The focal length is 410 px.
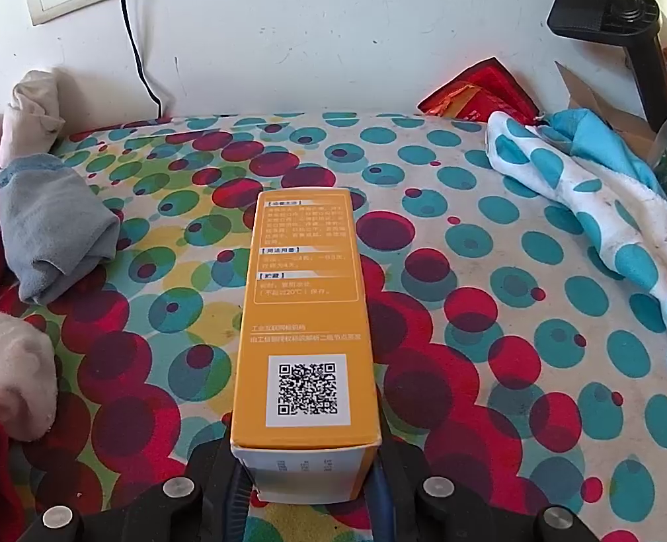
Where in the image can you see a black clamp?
[612,3]

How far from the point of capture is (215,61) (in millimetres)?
268

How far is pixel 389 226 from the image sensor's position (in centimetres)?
19.7

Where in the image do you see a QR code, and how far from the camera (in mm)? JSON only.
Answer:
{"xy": [308, 390], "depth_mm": 87}

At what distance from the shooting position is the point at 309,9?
24.1cm

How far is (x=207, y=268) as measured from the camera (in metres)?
0.18

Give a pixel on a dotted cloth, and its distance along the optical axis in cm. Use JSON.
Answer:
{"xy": [605, 227], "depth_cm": 16.5}

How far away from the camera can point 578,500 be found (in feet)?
0.34

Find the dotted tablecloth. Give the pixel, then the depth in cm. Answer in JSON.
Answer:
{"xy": [506, 320], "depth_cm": 15.6}

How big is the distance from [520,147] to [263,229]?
0.559ft

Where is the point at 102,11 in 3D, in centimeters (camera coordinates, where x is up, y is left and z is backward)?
(20.3, 16.9, -22.6)

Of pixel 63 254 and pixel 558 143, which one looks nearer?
pixel 63 254

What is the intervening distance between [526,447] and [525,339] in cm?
4.6

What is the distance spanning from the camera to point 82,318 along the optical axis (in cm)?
15.9

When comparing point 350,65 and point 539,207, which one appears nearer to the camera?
point 539,207

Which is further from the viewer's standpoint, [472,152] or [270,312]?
[472,152]

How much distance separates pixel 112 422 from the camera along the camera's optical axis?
125 millimetres

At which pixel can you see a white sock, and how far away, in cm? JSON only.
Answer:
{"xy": [0, 370], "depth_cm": 10.0}

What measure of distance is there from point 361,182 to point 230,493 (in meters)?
0.18

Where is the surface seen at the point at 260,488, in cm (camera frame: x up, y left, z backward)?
(-5.7, 1.9, -9.5)

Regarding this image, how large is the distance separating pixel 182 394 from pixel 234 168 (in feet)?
0.49

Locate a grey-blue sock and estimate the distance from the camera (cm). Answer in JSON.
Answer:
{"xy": [53, 234], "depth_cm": 15.1}

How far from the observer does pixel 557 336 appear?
15.0 centimetres
